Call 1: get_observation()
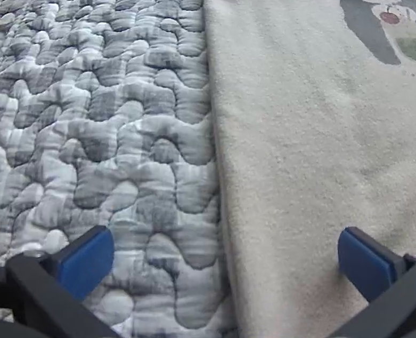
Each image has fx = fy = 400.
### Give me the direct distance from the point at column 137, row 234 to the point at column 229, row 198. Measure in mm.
Just about 42 millimeters.

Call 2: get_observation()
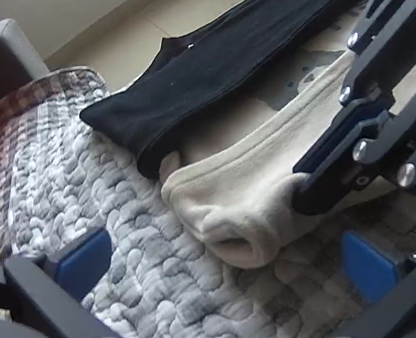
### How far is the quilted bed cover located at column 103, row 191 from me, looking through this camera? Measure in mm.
Close to 317 millimeters.

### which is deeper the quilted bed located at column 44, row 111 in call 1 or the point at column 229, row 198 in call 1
The quilted bed located at column 44, row 111 in call 1 is farther.

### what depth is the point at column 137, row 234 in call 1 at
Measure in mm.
It's about 163 millimeters away.

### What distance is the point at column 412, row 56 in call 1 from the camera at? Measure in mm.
Depth: 232 millimeters.

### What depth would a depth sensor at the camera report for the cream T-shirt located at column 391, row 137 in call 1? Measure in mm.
I'd estimate 194 millimeters.

